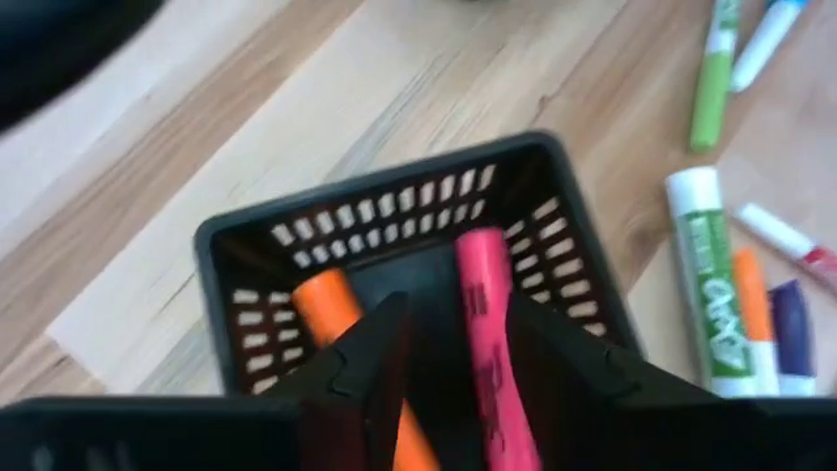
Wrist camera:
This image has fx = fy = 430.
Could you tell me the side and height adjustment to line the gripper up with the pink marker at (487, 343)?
1.2 centimeters to the right, 2.4 centimeters down

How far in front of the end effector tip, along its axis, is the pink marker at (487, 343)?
2.3 centimeters

